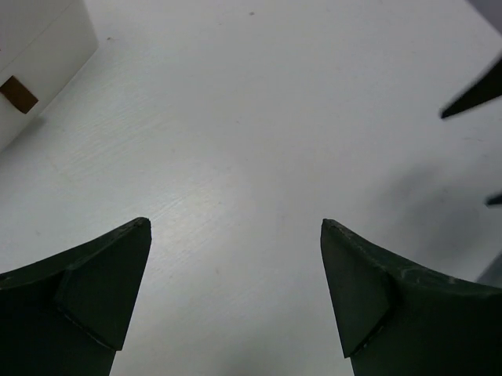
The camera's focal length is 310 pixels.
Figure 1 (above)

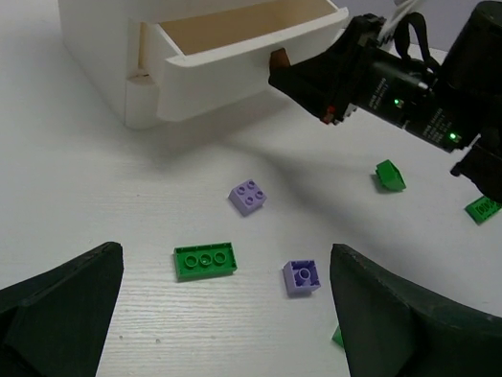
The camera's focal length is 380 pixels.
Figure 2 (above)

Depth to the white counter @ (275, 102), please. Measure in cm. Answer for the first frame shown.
42.3 centimetres

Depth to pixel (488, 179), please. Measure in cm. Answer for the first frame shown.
44.5 centimetres

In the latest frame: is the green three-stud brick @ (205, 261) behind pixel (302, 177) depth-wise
no

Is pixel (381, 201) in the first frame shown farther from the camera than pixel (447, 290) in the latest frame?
no

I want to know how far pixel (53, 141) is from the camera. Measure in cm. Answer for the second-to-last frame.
35.2 centimetres

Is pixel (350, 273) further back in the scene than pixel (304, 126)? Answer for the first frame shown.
no

